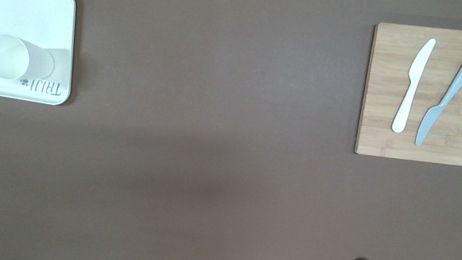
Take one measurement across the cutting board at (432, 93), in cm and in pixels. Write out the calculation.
Real size ~ 23.8 cm
Endpoints: (426, 160), (439, 28)
Size in pixels = sqrt((439 - 426)**2 + (160 - 28)**2) = 133 px
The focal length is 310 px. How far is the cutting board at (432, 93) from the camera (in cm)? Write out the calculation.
Depth = focal length * real size / size in pixels = 310 * 23.8 / 133 = 55.5 cm
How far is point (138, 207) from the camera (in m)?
0.636
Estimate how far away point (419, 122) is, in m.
0.567
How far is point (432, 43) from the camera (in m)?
0.544
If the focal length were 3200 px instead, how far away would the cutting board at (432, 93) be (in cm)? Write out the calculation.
Depth = focal length * real size / size in pixels = 3200 * 23.8 / 133 = 572.6 cm
